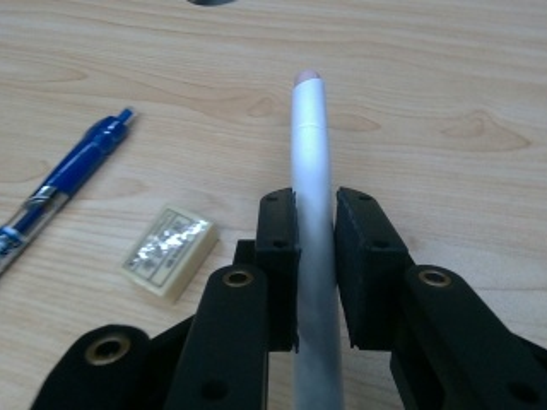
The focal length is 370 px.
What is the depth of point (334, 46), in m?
0.210
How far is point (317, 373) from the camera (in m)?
0.085
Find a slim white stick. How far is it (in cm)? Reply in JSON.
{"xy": [310, 146], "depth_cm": 12.3}
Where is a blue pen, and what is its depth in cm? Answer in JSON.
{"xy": [19, 234], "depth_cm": 14.6}
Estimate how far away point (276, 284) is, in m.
0.077
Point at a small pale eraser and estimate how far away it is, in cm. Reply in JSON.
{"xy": [170, 250], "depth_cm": 13.4}
